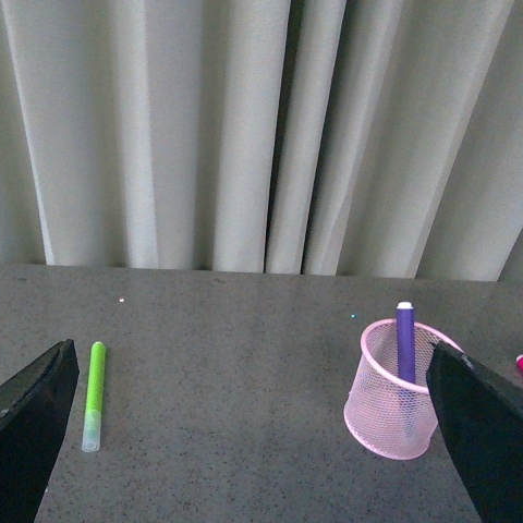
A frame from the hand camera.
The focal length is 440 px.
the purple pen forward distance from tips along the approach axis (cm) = 24.4
